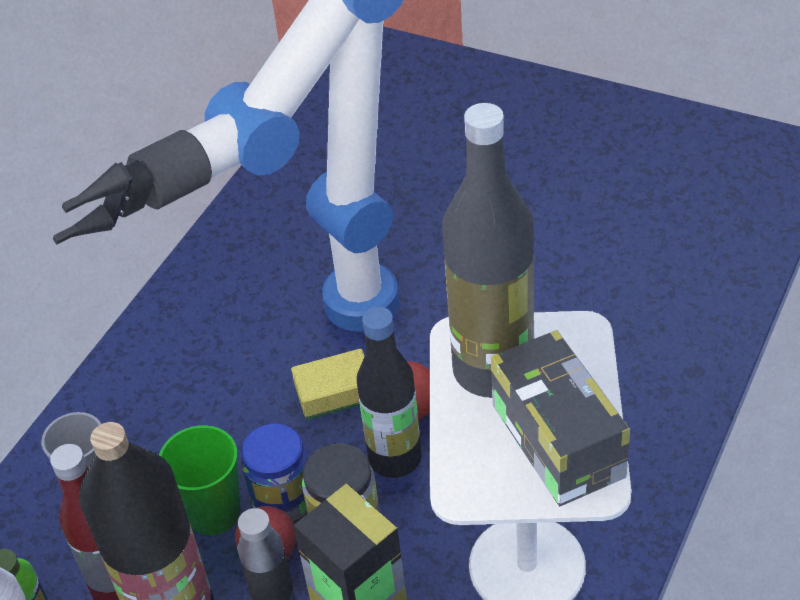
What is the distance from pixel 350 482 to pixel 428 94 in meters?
0.758

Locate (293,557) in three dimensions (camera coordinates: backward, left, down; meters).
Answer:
(-1.504, 0.113, 0.273)

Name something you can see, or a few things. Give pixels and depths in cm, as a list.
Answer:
- cup (204, 466): 153.8 cm
- bottle (263, 558): 138.2 cm

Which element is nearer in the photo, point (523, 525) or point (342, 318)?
point (523, 525)

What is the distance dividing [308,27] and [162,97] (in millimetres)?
2175

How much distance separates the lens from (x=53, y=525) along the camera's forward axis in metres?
1.554

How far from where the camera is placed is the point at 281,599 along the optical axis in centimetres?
144.0

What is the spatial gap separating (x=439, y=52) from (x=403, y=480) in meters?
0.759

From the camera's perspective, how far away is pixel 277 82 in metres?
1.433

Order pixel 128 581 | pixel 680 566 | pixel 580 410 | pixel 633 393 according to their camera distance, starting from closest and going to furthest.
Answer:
1. pixel 580 410
2. pixel 128 581
3. pixel 633 393
4. pixel 680 566

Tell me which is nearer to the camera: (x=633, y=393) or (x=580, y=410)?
(x=580, y=410)

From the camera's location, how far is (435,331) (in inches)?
53.19

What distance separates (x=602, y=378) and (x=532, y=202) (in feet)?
1.907

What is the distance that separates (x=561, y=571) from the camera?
1460 mm

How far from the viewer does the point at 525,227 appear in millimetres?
1162

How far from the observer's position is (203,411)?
164.7 centimetres

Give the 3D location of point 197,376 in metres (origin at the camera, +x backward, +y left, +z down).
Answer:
(-1.684, 0.240, 0.091)

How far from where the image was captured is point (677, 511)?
150.8 cm
